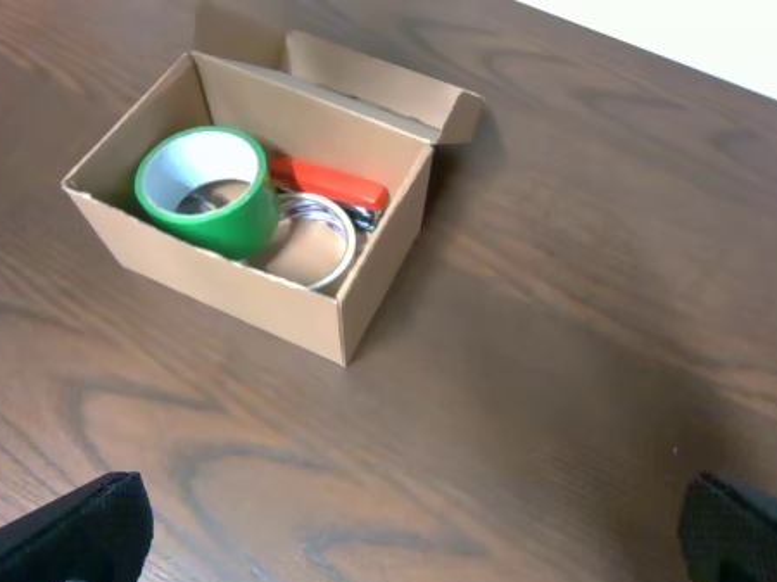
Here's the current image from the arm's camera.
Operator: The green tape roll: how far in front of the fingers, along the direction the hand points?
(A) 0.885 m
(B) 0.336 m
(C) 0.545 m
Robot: B
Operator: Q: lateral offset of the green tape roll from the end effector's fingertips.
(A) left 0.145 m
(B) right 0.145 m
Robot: A
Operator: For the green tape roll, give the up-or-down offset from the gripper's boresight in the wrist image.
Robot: up 0.006 m
